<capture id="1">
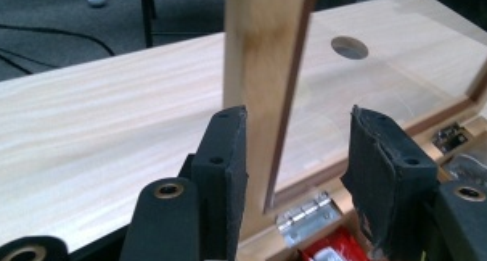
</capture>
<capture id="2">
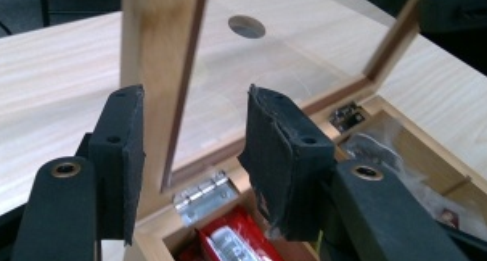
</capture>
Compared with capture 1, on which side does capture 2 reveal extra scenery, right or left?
Right

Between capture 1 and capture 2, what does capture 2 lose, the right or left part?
Left

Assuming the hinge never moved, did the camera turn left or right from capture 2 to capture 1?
Left

